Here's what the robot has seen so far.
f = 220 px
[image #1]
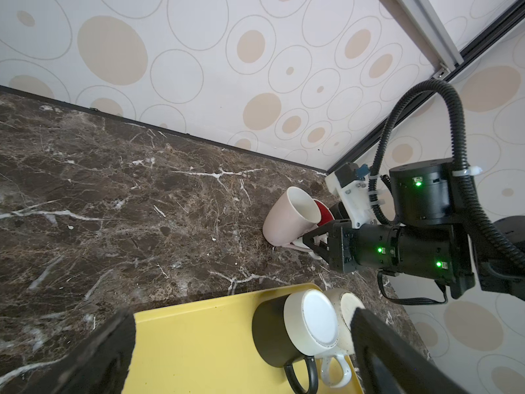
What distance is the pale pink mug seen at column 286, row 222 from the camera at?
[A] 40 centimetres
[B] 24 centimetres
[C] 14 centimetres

A

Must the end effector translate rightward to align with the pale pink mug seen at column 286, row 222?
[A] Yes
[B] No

A

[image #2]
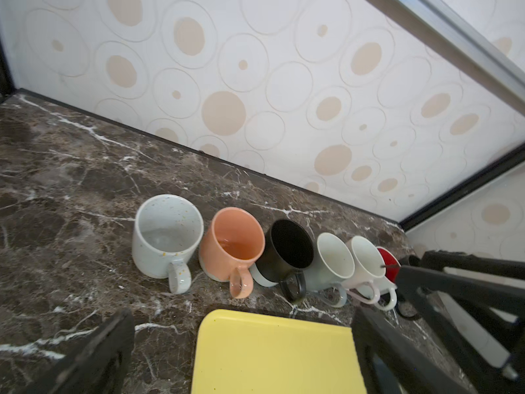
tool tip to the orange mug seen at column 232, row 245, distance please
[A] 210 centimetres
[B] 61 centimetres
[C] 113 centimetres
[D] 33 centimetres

D

